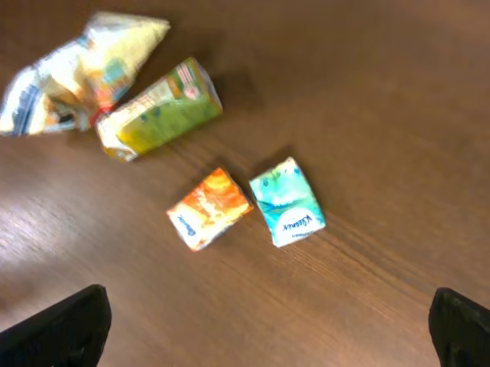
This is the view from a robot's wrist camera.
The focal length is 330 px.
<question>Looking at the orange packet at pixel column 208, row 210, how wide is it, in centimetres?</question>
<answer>5.1 cm</answer>
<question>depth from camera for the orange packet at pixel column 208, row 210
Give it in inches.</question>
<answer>13.0 in</answer>
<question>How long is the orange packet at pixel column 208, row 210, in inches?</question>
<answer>3.0 in</answer>
